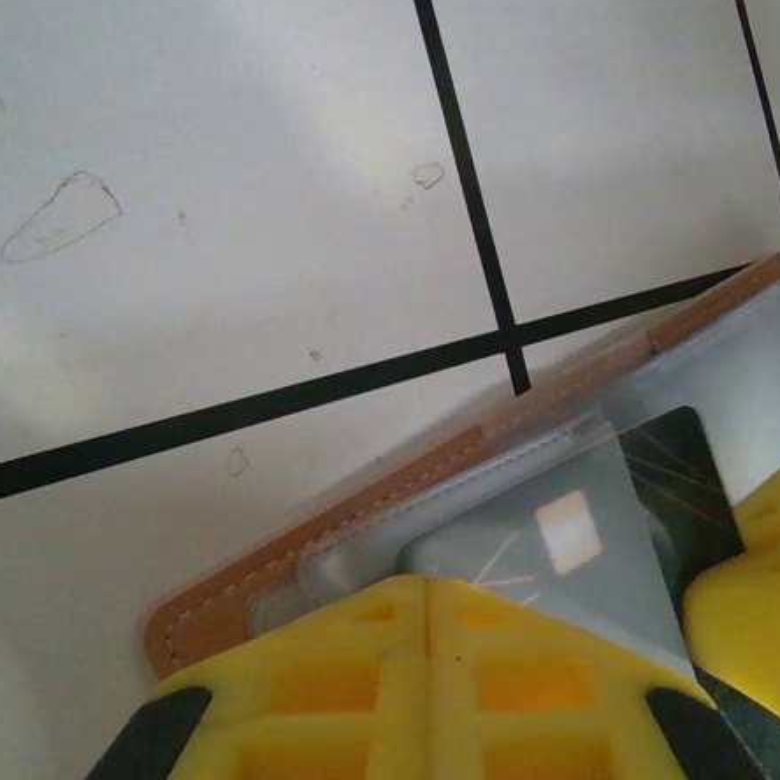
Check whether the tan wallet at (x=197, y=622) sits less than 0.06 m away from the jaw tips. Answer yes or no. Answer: yes
